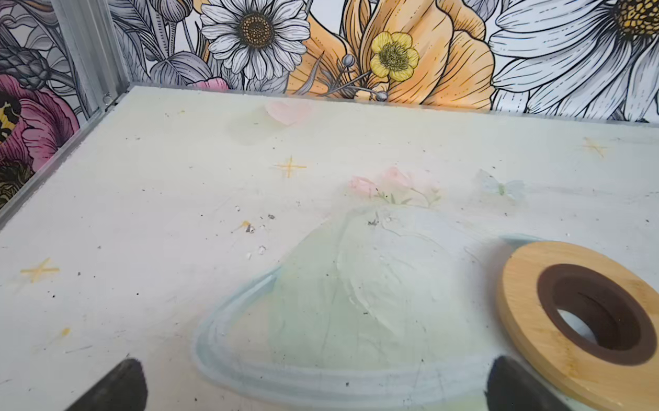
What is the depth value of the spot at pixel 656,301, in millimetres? 222 millimetres
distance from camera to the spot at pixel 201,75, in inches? 17.6 inches
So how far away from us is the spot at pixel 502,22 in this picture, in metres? 0.394 metres
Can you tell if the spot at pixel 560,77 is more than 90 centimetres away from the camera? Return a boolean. false
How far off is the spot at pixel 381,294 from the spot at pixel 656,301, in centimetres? 16.2 centimetres
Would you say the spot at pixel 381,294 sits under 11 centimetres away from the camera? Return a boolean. false
